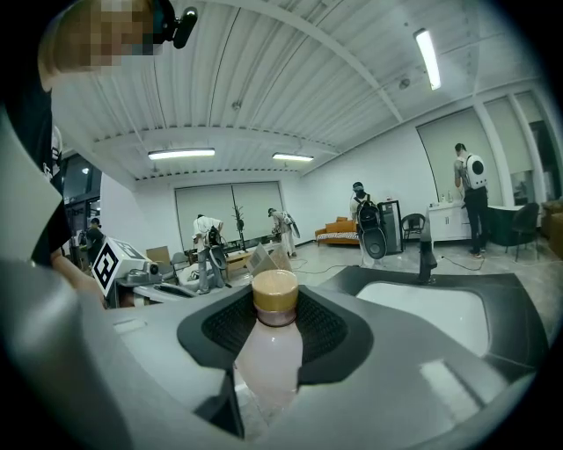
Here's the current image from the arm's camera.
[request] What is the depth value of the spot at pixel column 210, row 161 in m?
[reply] 2.95 m.
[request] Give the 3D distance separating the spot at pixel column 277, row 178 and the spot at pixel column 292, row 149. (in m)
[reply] 1.52 m.
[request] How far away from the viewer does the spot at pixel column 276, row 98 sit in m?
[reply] 1.55 m.
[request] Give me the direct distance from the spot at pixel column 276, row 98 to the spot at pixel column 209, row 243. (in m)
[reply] 2.61 m.
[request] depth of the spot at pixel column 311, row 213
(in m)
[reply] 5.07 m.
